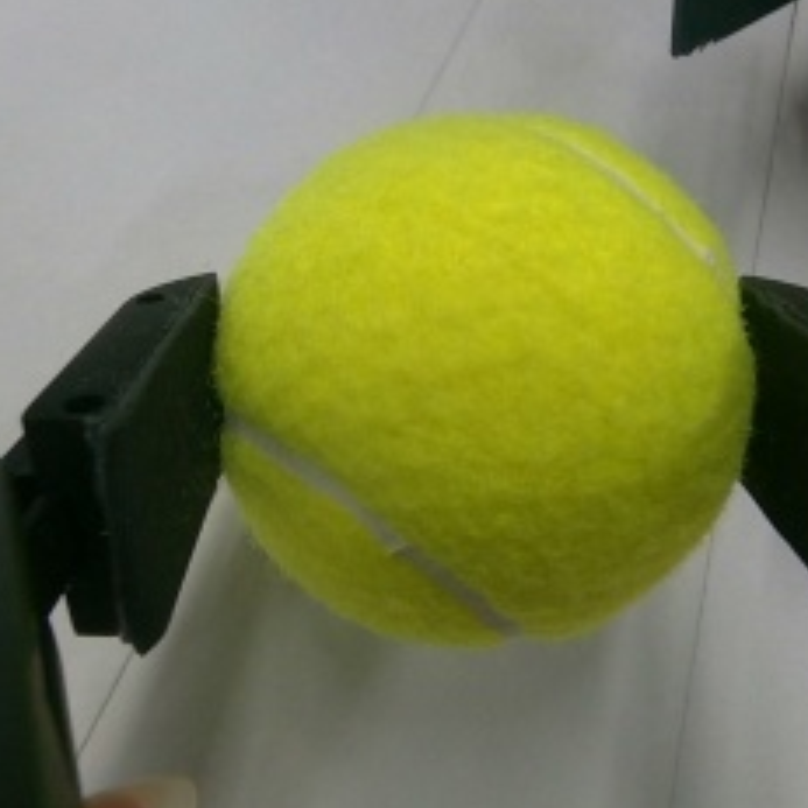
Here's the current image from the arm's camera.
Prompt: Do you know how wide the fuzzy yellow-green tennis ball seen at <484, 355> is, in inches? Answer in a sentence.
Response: The span of the fuzzy yellow-green tennis ball seen at <484, 355> from edge to edge is 2.5 in.

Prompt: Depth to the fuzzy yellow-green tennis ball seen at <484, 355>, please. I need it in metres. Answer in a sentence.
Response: From the lens, the fuzzy yellow-green tennis ball seen at <484, 355> is about 0.077 m away.

